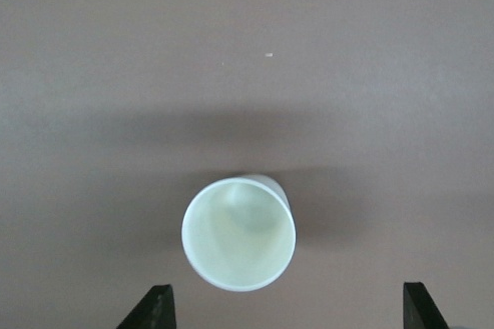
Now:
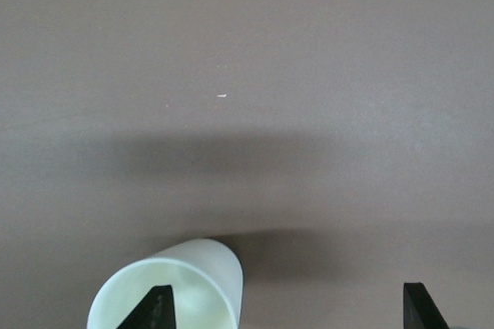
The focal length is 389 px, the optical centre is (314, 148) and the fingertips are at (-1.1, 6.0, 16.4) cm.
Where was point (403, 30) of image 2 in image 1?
out of view
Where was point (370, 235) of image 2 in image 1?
[391, 170]
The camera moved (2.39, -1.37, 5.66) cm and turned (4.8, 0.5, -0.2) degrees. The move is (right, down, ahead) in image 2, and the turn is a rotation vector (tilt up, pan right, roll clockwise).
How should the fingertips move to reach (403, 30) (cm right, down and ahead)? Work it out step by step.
Match in image 1: out of view, so can't triangulate
Depth ≈ 27.1 cm
Right of the camera = (x - centre x) * depth / focal length = (403 - 314) * 27.1 / 389 = 6.2 cm
Down from the camera = (y - centre y) * depth / focal length = (30 - 148) * 27.1 / 389 = -8.2 cm
Offset = (right, down, depth) - fingertips = (6.2, -8.2, 27.1) - (-1.1, 6.0, 16.4) = (7.3, -14.2, 10.7) cm
Between the fingers? no
